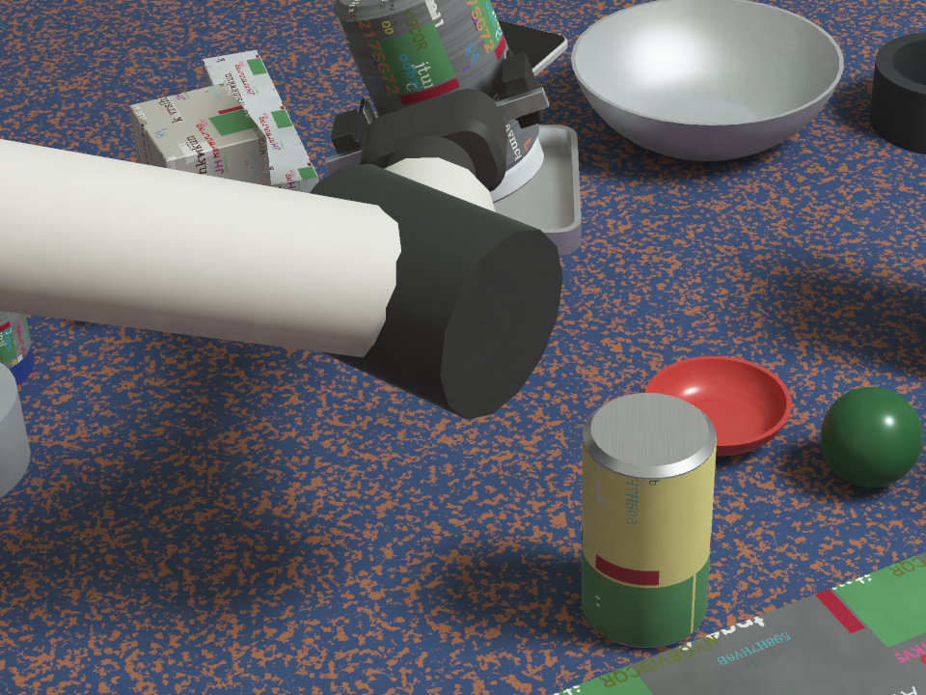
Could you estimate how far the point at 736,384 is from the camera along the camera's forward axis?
1.179 meters

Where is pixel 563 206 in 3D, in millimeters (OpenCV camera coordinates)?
(70, -98, 1361)

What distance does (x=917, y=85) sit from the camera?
1.391 meters

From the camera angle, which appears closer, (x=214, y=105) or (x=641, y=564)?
(x=641, y=564)

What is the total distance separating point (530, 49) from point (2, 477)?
1.974 ft

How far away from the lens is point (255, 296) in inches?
34.49

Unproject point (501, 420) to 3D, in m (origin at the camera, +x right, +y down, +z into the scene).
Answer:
(0.023, 0.044, 1.175)

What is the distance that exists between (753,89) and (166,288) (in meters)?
0.727

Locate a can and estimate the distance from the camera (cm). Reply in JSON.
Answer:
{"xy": [646, 518], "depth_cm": 96.1}

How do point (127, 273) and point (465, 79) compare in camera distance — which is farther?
point (465, 79)

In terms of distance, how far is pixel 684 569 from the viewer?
38.85 inches

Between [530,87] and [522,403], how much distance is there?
0.201 m

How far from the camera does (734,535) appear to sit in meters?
1.087

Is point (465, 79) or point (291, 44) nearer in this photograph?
point (465, 79)

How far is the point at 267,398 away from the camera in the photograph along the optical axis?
1.200 metres

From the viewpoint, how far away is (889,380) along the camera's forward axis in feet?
3.920

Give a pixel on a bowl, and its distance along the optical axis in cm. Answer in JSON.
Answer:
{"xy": [729, 399], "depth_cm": 117.7}

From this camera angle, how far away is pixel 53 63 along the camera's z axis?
1.561 meters

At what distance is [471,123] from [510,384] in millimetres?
167
